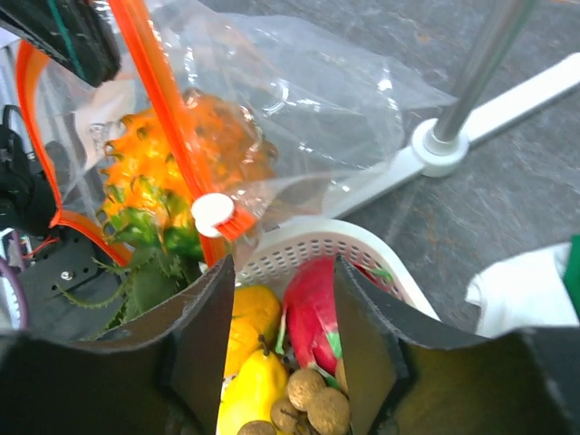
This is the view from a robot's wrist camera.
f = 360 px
Input: Which is nearest the camera out of pixel column 188, row 151 and the white slotted basket at column 304, row 243?
Output: pixel column 188, row 151
Input: From the camera, how far is the orange toy pineapple at column 159, row 168 (cm)? Leave out the unit.
Output: 18.1
Input: distance from camera to pixel column 469, row 76 (cm)? Leave out the unit.
Output: 26.4
Input: How far into the scene is pixel column 56, row 270, counting from the camera (cm)? Leave out the unit.
Output: 39.8
Input: From this vantage point, how far off is pixel column 436, row 194 (cm)? Leave out the unit.
Output: 37.5
Input: Tell me how far it is between the orange toy pineapple at column 159, row 168 and the white slotted basket at column 304, row 243. In cm, please. Leave out the unit.
Output: 15.3
